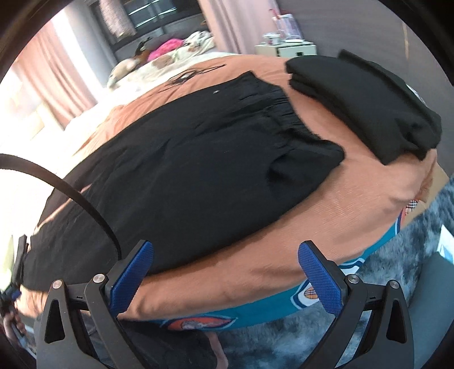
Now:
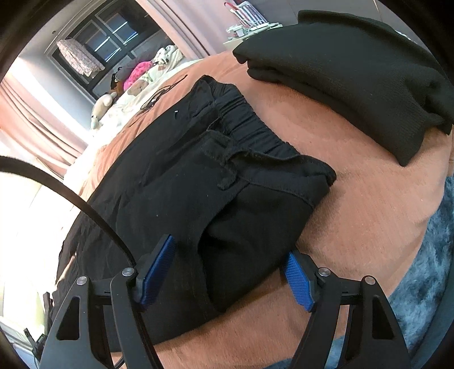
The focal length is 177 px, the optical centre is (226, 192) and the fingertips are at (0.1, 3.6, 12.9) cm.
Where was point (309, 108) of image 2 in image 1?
[332, 119]
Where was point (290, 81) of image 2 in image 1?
[324, 99]
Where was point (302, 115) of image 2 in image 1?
[327, 122]
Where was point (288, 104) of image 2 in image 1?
[318, 113]
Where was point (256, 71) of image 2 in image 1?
[298, 84]
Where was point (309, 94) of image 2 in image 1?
[334, 111]
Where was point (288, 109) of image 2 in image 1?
[318, 116]
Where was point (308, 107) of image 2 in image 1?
[331, 119]
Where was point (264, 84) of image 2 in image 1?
[300, 94]
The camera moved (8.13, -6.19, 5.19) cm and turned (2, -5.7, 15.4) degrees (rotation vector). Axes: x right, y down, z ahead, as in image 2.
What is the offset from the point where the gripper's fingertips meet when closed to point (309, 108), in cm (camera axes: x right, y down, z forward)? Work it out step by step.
In image 1: (332, 119)
Lens distortion: too large to triangulate
Estimated depth ≈ 14.1 cm
Right of the camera ≈ 8.0 cm
Down from the camera ≈ -8.0 cm
From the fingertips = (right, down, depth) - fingertips = (8.0, -8.0, 14.1) - (0.1, 3.6, 12.9) = (7.9, -11.6, 1.2) cm
If I closed now, would that point be between the fingertips? no
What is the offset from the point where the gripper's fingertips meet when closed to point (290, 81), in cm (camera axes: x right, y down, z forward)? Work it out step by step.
In image 1: (324, 99)
Lens distortion: too large to triangulate
Estimated depth ≈ 14.9 cm
Right of the camera ≈ 6.7 cm
Down from the camera ≈ -11.6 cm
From the fingertips = (right, down, depth) - fingertips = (6.7, -11.6, 14.9) - (0.1, 3.6, 12.9) = (6.6, -15.2, 2.0) cm
If I closed now, would that point be between the fingertips? no
